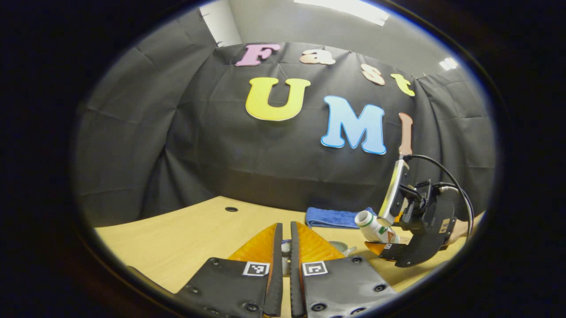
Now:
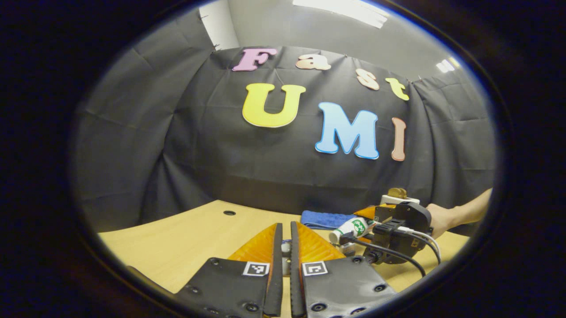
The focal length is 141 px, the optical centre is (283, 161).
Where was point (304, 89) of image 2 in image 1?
[309, 83]
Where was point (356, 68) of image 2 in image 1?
[361, 63]
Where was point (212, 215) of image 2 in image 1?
[213, 211]
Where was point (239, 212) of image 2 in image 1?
[241, 209]
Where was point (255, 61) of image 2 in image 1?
[259, 56]
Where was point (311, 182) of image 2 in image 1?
[317, 178]
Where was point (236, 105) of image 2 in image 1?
[239, 99]
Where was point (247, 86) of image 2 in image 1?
[251, 80]
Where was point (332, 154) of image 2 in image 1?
[338, 148]
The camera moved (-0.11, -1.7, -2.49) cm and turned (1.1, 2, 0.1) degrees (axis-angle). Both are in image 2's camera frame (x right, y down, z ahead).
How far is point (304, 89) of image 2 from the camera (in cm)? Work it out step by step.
Same point in image 1: (309, 83)
Lens distortion: too large to triangulate
Estimated depth ≈ 76.9 cm
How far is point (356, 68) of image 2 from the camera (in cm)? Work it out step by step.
Same point in image 1: (361, 63)
Lens distortion: too large to triangulate
Estimated depth ≈ 78.4 cm
